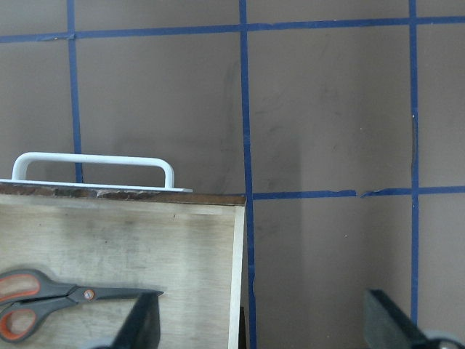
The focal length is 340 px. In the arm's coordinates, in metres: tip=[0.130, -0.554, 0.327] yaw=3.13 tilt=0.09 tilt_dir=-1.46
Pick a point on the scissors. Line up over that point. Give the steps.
Scissors: at (36, 296)
Where the gripper would land: (245, 215)
Error right in the image: about -0.227 m
Error up in the image: about -0.067 m
Image right, in the arm's axes = (cos(yaw), sin(yaw)) = (cos(3.13), sin(3.13)) = (-1.000, 0.012)
Image up, in the arm's axes = (-sin(yaw), cos(yaw)) = (-0.012, -1.000)
Move = error right * image right + error up * image up = -0.227 * (-1.000, 0.012) + (-0.067) * (-0.012, -1.000) = (0.228, 0.064) m
New position = tip + move = (0.130, -0.554) + (0.228, 0.064) = (0.358, -0.490) m
Length of the move = sqrt(0.228^2 + 0.064^2) = 0.237 m
Already lined up (within 0.02 m)? 0.237 >= 0.02, so no
